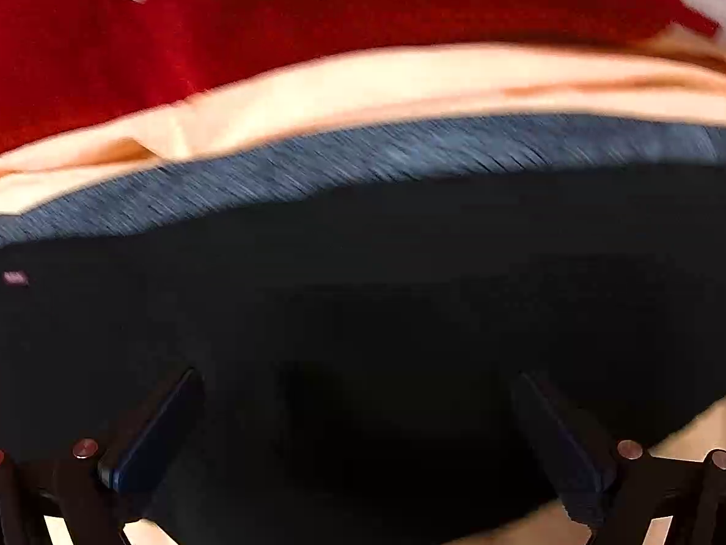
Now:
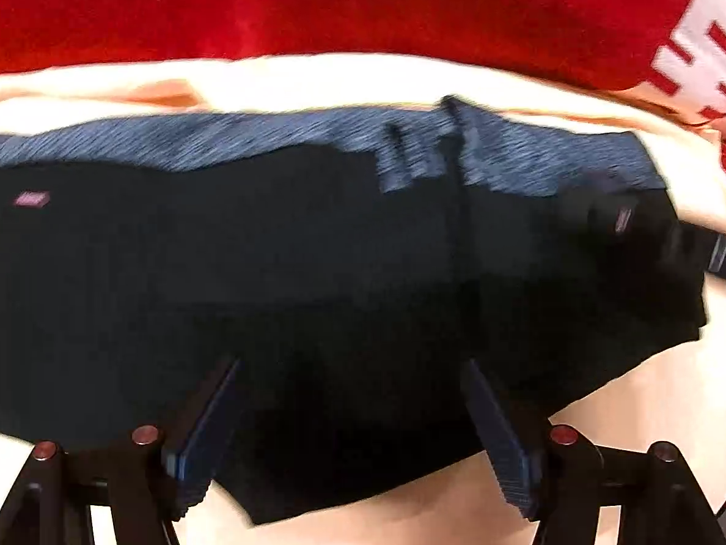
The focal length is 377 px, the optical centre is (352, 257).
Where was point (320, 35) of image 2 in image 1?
[251, 67]
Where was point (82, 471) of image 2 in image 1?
on the gripper
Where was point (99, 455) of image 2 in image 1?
on the gripper
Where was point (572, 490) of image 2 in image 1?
on the gripper
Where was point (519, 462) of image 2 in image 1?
on the gripper
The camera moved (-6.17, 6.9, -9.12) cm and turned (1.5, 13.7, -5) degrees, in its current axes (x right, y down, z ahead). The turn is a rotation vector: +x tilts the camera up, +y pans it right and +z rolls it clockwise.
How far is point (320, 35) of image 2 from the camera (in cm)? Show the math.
Match in image 1: (251, 67)
Lens distortion: too large to triangulate
Estimated depth ~ 25.6 cm
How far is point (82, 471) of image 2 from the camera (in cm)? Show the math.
Match in image 1: it moves with the camera, so can't triangulate
Estimated depth ~ 6.2 cm
